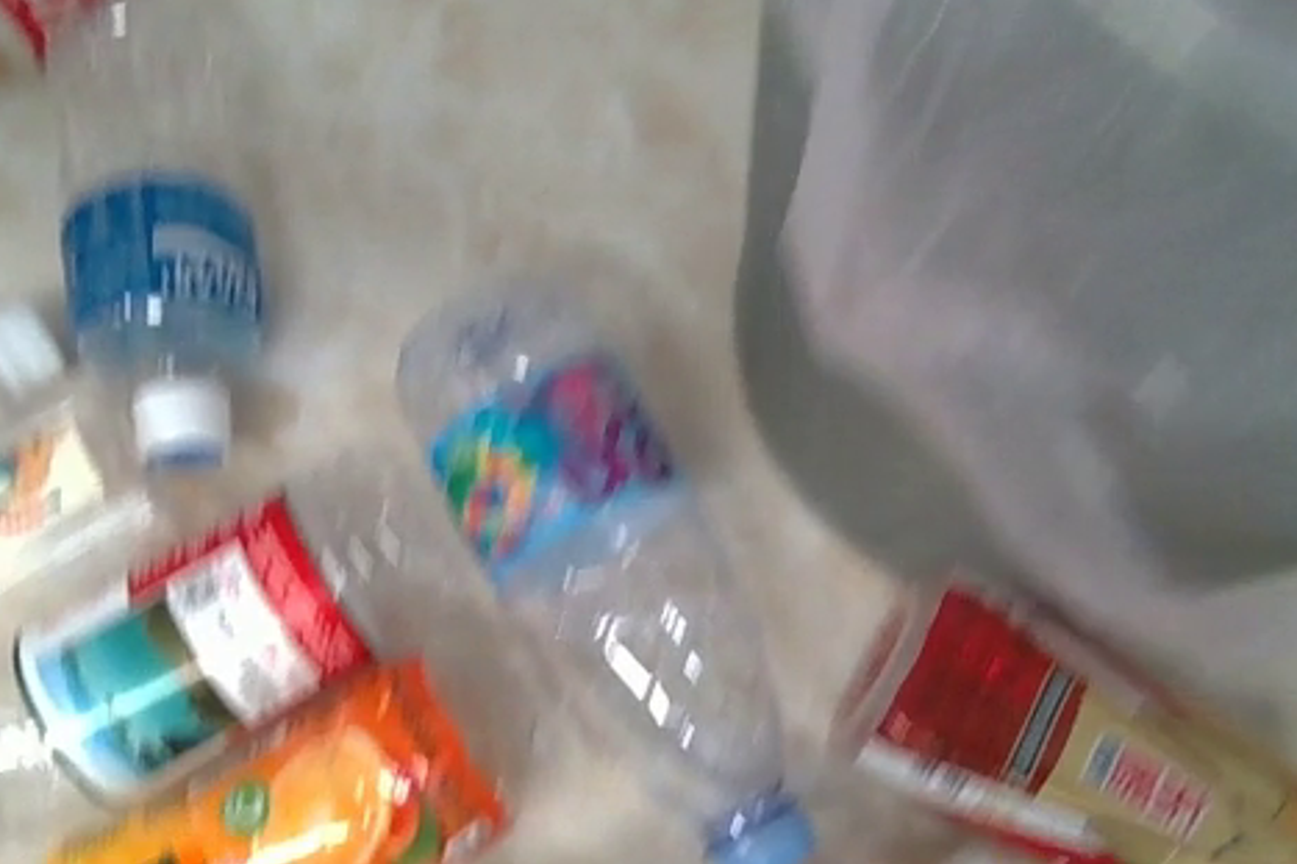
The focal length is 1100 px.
Prompt: If the camera were level and pointing due south, would the orange label @ (365, 793) be toward the west or east?
Response: east

Prompt: Viewed from the camera, which direction does the bottle @ (162, 231) move if it trades places with the orange label @ (365, 793): right or left?
Response: right

Prompt: Does the bottle @ (162, 231) appear somewhere other than left of the photo's centre?
Response: no

Prompt: Viewed upside down, would the orange label @ (365, 793) look lower in the photo than the bottle @ (162, 231)?
Response: no

